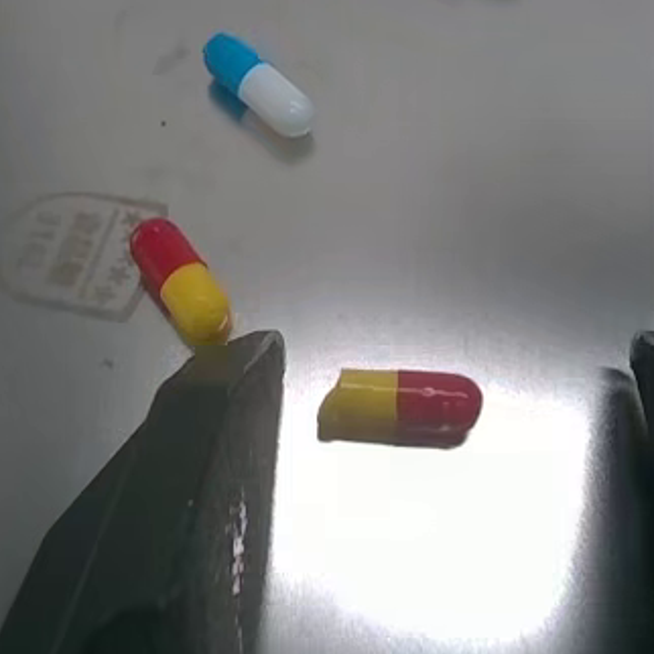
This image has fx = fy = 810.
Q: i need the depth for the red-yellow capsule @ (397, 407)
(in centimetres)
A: About 10.0 cm from the camera.
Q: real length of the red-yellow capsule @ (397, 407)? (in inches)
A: Around 0.8 in long.
